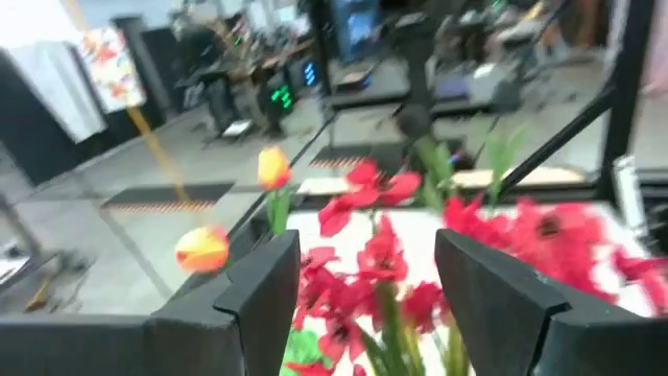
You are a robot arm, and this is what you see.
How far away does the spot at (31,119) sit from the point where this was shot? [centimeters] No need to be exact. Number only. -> 415
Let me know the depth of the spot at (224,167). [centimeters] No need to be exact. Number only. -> 378
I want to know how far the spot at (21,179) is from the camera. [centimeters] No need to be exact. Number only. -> 406
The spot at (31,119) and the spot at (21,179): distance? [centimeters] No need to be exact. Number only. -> 75
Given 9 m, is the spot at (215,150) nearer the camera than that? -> yes
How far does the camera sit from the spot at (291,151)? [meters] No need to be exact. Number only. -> 3.77
